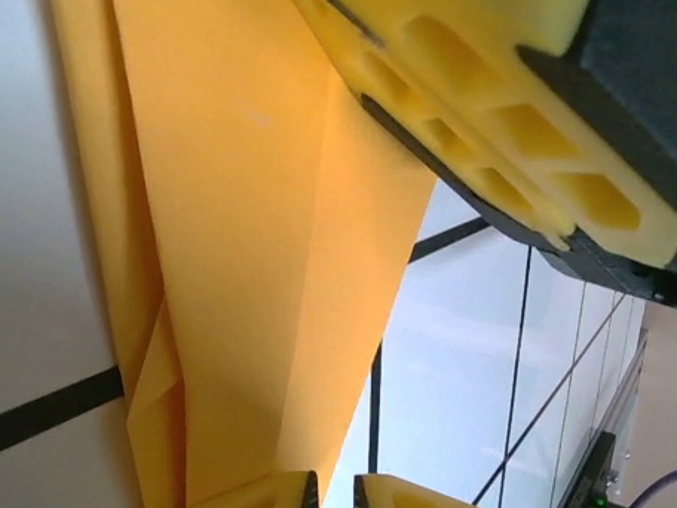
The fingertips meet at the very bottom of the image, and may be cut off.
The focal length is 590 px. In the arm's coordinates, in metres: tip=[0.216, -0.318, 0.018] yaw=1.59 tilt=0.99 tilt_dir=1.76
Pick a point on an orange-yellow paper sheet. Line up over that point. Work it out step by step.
Orange-yellow paper sheet: at (226, 140)
Going straight down, the gripper lands at: (291, 480)
Offset right in the image ≈ -0.012 m
Offset up in the image ≈ 0.056 m
Image right, in the arm's axes = (cos(yaw), sin(yaw)) = (cos(1.59), sin(1.59)) = (-0.019, 1.000)
Image up, in the arm's axes = (-sin(yaw), cos(yaw)) = (-1.000, -0.019)
Move = offset right × image right + offset up × image up = -0.012 × (-0.019, 1.000) + 0.056 × (-1.000, -0.019) = (-0.056, -0.013) m
Target = tip + move = (0.216, -0.318) + (-0.056, -0.013) = (0.160, -0.331) m
Distance to move = √((-0.056)² + (-0.013)²) = 0.057 m
Lined up before moving (within 0.02 m)? 0.057 ≥ 0.02, so no
